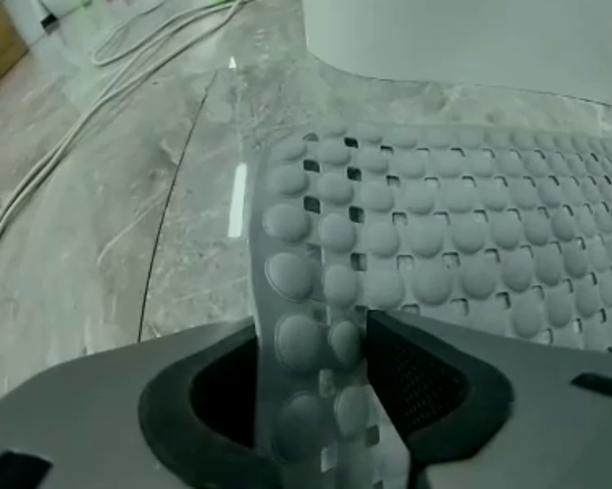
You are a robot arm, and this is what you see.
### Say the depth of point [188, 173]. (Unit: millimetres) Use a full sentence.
The distance from the camera to point [188, 173] is 168 millimetres.

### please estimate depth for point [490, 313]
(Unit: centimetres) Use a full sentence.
From the viewpoint of this photo, point [490, 313] is 11.3 centimetres away.

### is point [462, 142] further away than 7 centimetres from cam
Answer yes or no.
yes

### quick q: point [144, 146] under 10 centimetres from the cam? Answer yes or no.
no

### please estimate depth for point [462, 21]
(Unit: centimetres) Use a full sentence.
In camera coordinates, point [462, 21] has a depth of 12.3 centimetres.

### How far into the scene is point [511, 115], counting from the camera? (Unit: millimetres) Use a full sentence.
Point [511, 115] appears at a camera distance of 158 millimetres.

